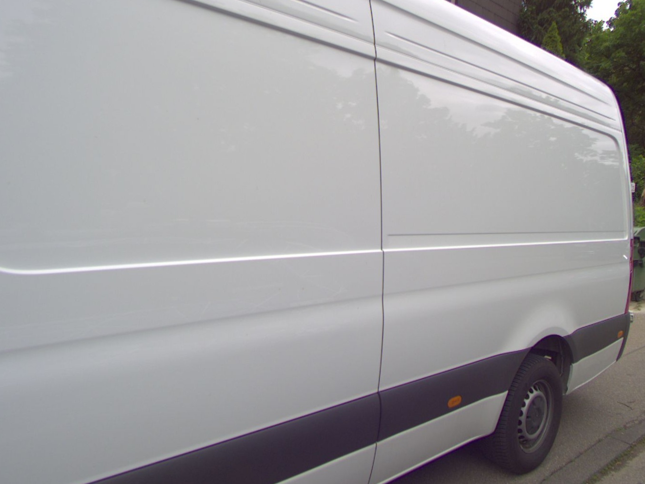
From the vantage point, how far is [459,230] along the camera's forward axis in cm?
219

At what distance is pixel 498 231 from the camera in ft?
8.23

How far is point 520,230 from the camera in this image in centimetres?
262

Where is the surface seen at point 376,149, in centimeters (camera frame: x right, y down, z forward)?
(20, -32, 168)

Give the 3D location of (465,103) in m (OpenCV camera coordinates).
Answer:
(0.73, -0.68, 2.34)

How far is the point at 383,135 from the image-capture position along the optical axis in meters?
1.72

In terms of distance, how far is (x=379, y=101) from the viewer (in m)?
1.68

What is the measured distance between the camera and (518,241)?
8.40ft

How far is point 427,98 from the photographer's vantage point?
2045 mm

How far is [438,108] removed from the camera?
2.05 m

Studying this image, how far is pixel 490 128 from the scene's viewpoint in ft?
8.08

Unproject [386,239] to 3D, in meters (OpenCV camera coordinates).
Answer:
(0.28, -0.01, 2.00)
